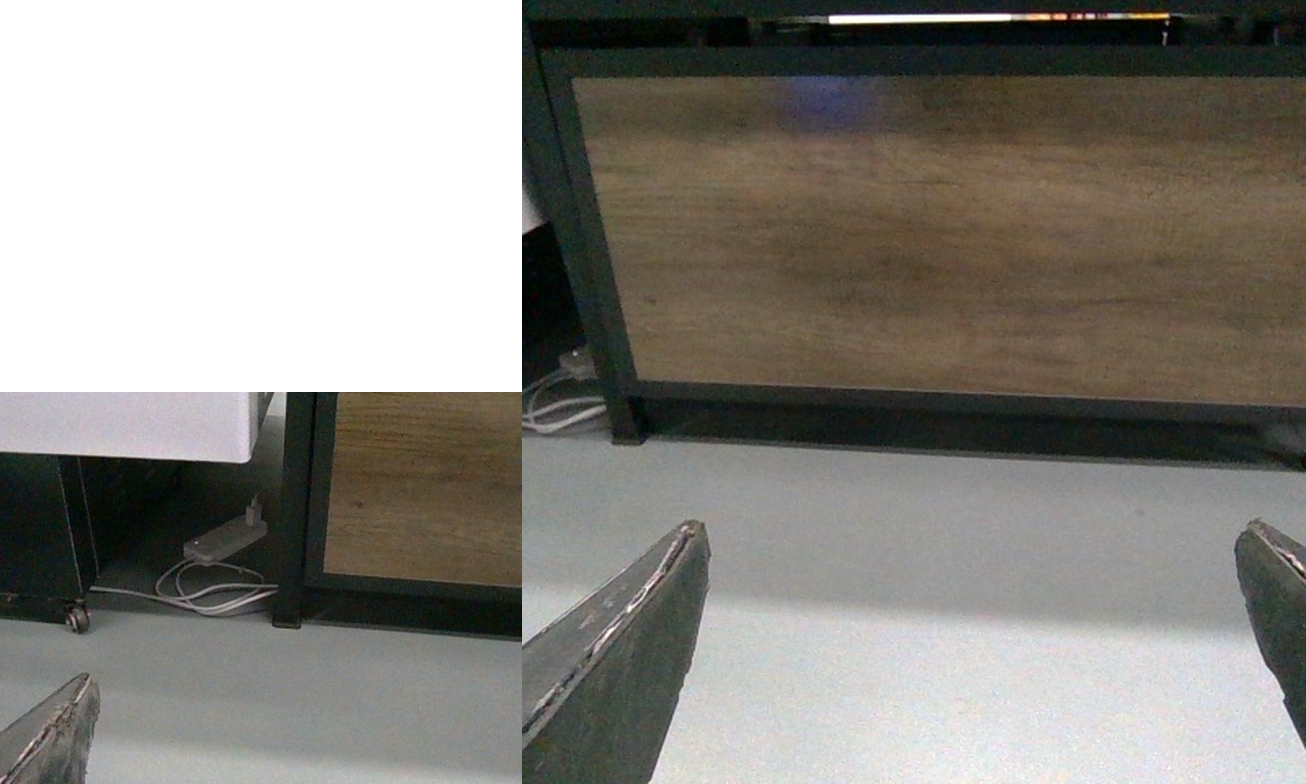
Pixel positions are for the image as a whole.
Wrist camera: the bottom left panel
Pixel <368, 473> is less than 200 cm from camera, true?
yes
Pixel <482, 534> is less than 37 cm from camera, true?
no
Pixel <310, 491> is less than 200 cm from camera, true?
yes
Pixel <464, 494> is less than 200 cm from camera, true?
yes
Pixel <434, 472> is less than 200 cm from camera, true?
yes
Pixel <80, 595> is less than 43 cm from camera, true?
no
